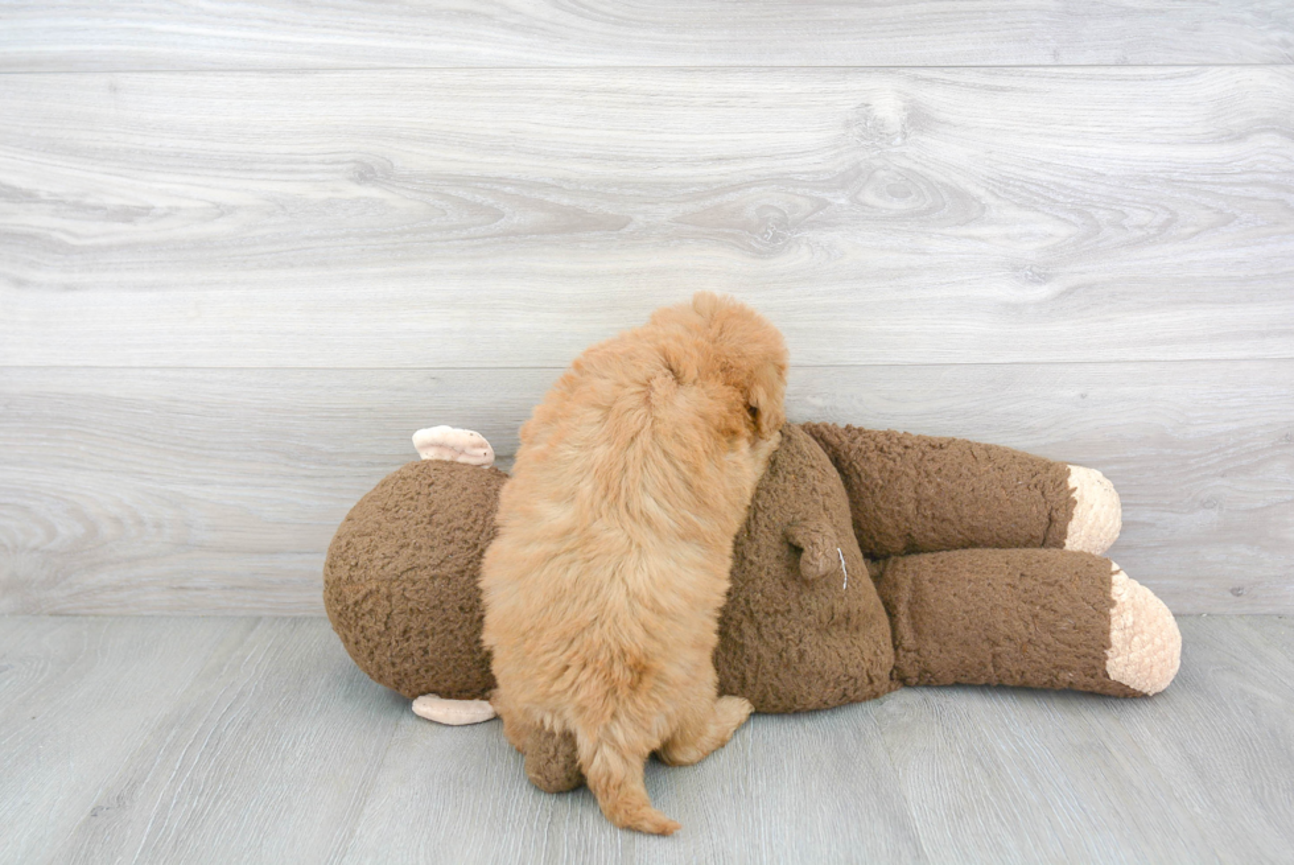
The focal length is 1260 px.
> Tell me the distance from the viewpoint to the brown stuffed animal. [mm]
786 mm
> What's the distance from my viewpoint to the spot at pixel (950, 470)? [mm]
838 mm
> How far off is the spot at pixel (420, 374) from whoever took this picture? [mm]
891 mm
